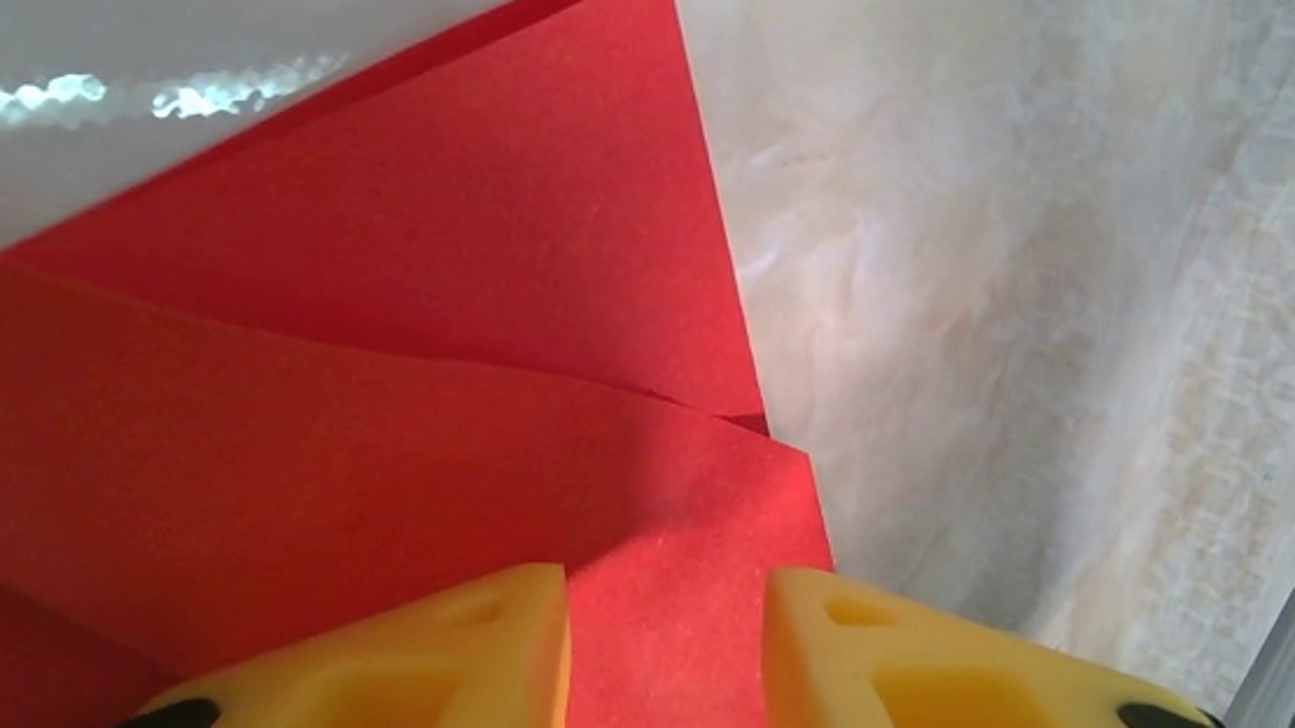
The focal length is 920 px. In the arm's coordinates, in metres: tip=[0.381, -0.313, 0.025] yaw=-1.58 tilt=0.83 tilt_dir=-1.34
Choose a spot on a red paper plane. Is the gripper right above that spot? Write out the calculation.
Red paper plane: at (460, 290)
Where the gripper would land: (628, 587)
Error right in the picture ≈ -0.016 m
Error up in the picture ≈ 0.036 m
Picture right, in the arm's axes = (cos(yaw), sin(yaw)) = (cos(-1.58), sin(-1.58)) = (-0.009, -1.000)
Picture up, in the arm's axes = (-sin(yaw), cos(yaw)) = (1.000, -0.009)
Move = error right × picture right + error up × picture up = -0.016 × (-0.009, -1.000) + 0.036 × (1.000, -0.009) = (0.036, 0.016) m
Target = tip + move = (0.381, -0.313) + (0.036, 0.016) = (0.417, -0.297) m
Length of the move = √(0.036² + 0.016²) = 0.039 m
Lined up (within 0.02 m)? 0.039 ≥ 0.02, so no
